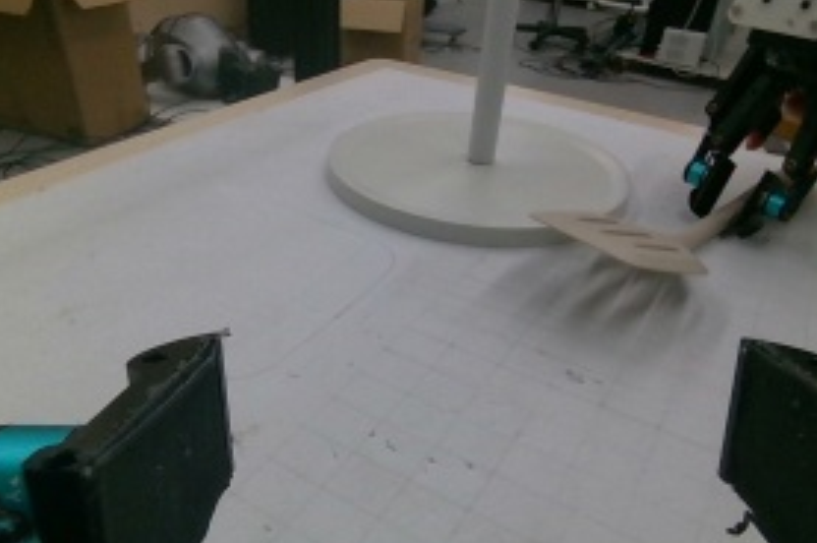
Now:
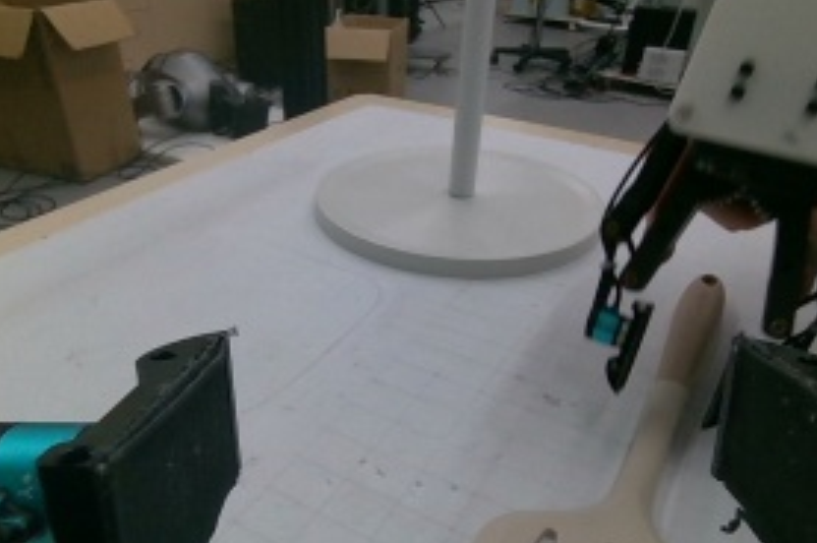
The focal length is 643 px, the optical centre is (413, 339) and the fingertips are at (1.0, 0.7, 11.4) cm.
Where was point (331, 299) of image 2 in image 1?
[341, 263]
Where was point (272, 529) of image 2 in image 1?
[274, 503]
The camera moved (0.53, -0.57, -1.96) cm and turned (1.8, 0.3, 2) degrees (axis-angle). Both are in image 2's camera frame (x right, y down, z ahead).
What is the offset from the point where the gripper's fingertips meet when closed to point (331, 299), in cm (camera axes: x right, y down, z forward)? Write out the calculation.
In image 1: (341, 263)
Lens distortion: small
With the camera's turn undone = (341, 263) rotated by (-1.8, -0.3, -2) degrees = (336, 286)
Disparity in y = 286 - 299 = -13 px
Pixels from centre = 286 - 339 = -53 px
Depth = (focal length * move down - pixels from centre * move ahead) / disparity = (643 * (-0.57) - (-53) * (-1.96)) / (-13) = (-366.51 - 103.88) / (-13) = -470.39 / (-13) = 36.2 cm
Right of the camera = (x - centre x) * depth / focal length = (331 - 413) * 36.2 / 643 = -4.6 cm
Down from the camera = (y - centre y) * depth / focal length = (299 - 339) * 36.2 / 643 = -2.3 cm
Offset = (right, down, depth) - fingertips = (-4.6, -2.3, 36.2) - (1.0, 0.7, 11.4) = (-5.6, -3.0, 24.8) cm
Is that point where the fingertips would close? no
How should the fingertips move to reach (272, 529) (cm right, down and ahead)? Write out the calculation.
In image 1: (274, 503)
Lens distortion: small
With the camera's turn undone = (274, 503) rotated by (-1.8, -0.3, -2) degrees = (275, 530)
Disparity in x = 275 - 272 = 3 px, too small to triangulate
Estimated depth ~ 23.4 cm
Right of the camera = (x - centre x) * depth / focal length = (272 - 413) * 23.4 / 643 = -5.1 cm
Down from the camera = (y - centre y) * depth / focal length = (529 - 339) * 23.4 / 643 = 6.9 cm
Offset = (right, down, depth) - fingertips = (-5.1, 6.9, 23.4) - (1.0, 0.7, 11.4) = (-6.1, 6.2, 12.0) cm
Is that point where the fingertips would close? no
